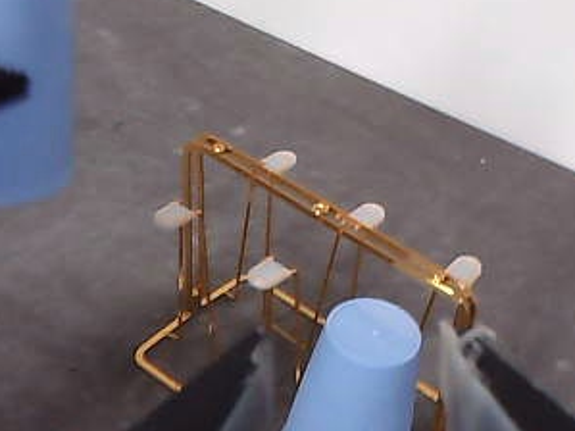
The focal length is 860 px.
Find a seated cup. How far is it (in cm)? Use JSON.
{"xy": [354, 399], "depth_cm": 48.1}
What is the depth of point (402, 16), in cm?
95.3
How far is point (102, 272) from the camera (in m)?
0.70
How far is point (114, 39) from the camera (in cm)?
99.4
